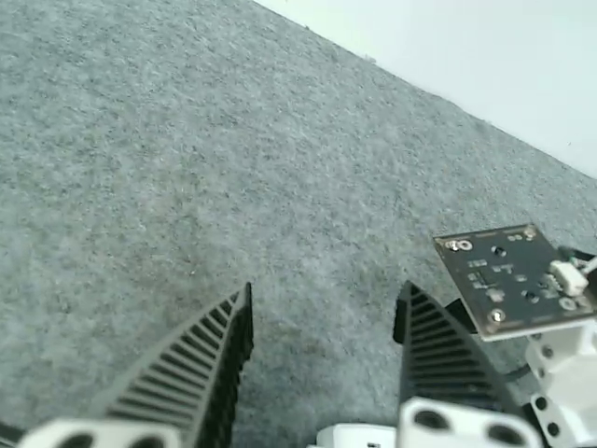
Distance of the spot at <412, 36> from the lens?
about 12.9 in
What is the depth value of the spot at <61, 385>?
about 5.5 in
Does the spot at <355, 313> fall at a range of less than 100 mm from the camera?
nope
